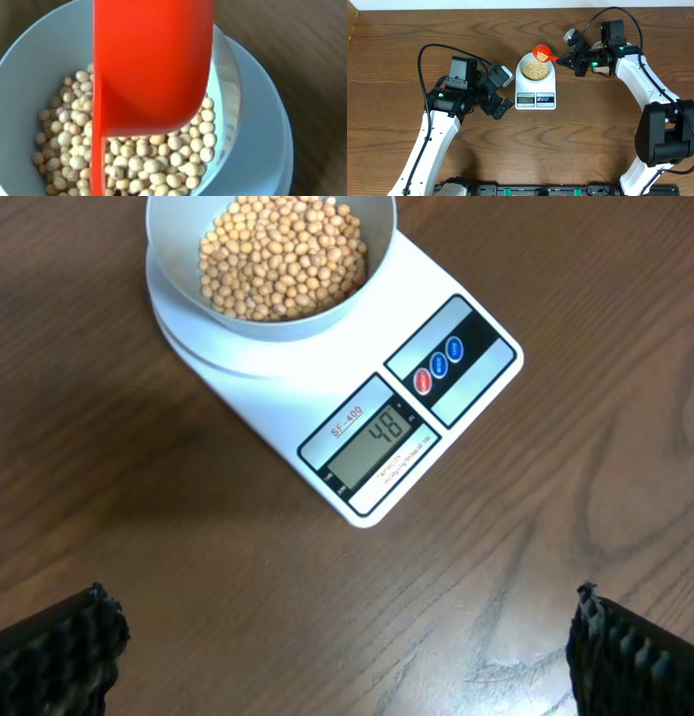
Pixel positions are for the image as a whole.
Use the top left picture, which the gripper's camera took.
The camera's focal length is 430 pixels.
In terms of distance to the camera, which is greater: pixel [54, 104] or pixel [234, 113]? Pixel [54, 104].
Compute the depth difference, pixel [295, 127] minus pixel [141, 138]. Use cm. 4.9 cm.
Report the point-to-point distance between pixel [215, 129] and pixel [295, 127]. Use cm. 6.7 cm.
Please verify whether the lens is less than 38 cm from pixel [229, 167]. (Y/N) Y.
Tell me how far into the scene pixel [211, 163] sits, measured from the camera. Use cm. 20.1 cm.
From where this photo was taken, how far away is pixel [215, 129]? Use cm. 21.1 cm.
